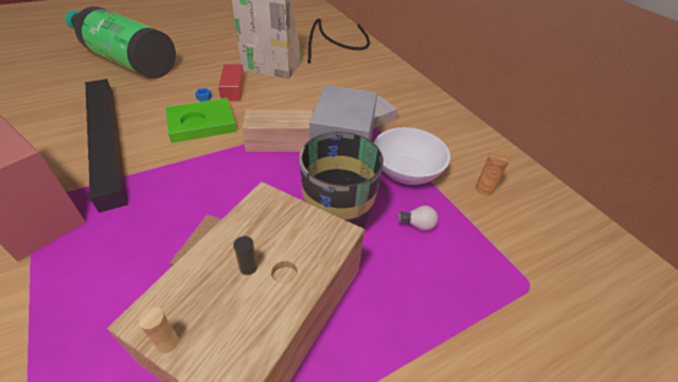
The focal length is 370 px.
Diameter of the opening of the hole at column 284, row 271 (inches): 0.7
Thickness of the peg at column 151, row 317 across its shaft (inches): 0.5
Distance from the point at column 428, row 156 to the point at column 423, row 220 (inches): 4.3
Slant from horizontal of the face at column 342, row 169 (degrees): 85
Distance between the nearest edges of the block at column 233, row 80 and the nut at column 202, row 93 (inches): 0.5
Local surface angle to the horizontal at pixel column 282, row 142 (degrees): 90
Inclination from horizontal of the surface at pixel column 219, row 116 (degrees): 0
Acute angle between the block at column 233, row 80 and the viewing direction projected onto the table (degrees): 8
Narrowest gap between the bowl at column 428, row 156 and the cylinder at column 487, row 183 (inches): 1.5
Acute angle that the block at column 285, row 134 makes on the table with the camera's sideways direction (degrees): 4
